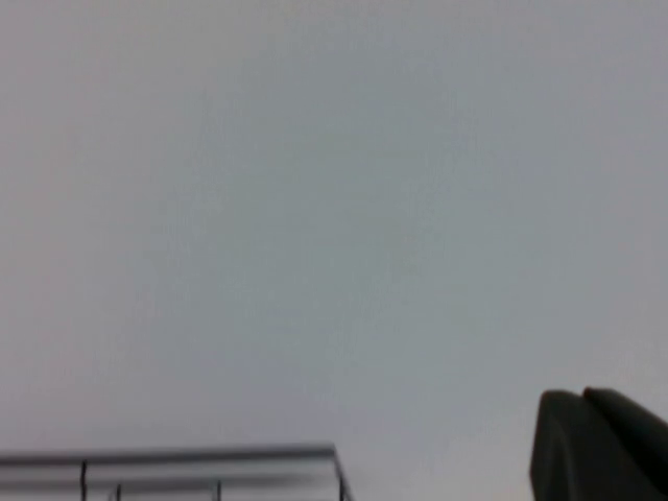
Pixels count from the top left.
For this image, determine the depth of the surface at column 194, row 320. Close to 0.372 meters.
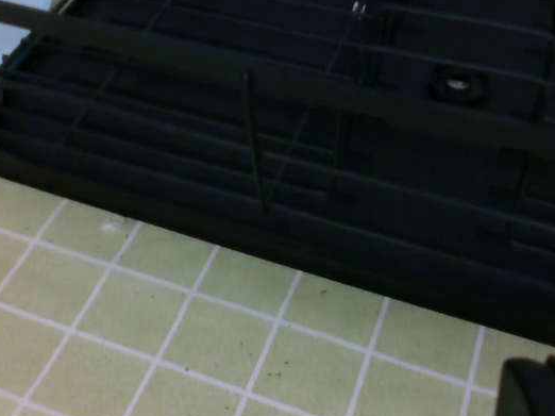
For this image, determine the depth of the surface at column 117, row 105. Close to 0.395 meters.
